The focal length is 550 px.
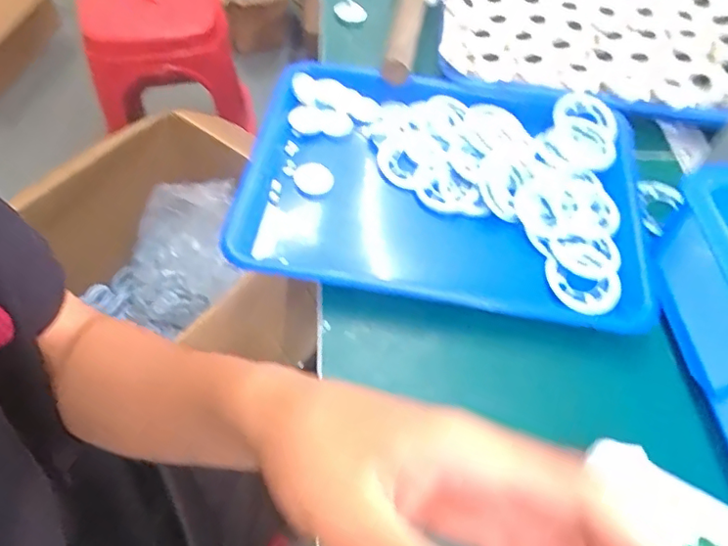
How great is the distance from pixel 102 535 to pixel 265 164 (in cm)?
32.8

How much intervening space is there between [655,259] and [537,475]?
341 mm

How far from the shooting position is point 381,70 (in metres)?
0.541

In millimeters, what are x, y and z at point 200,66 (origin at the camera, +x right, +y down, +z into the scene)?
(-346, -437, 1164)

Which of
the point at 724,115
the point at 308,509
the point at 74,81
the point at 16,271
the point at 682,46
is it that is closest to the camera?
the point at 308,509

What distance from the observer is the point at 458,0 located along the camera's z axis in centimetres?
59.7

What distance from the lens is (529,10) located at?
605 millimetres

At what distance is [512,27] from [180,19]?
869 millimetres

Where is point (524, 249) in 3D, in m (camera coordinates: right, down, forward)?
(0.133, -0.020, 0.455)

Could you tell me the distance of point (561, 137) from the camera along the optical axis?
1.704 feet

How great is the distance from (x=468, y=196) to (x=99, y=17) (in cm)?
111.0

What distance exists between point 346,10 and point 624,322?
0.462m

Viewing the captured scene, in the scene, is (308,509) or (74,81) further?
(74,81)

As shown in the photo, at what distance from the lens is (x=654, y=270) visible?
1.467ft

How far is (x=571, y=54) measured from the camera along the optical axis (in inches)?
22.16

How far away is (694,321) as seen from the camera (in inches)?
15.98

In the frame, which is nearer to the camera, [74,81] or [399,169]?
[399,169]

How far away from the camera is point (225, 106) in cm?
122.2

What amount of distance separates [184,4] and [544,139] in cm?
98.5

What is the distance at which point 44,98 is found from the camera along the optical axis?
6.279 ft

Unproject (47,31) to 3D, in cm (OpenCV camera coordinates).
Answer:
(-103.1, -78.6, 179.7)

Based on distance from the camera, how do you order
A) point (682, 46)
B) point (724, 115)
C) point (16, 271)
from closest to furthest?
point (16, 271), point (724, 115), point (682, 46)

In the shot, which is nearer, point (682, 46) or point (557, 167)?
point (557, 167)
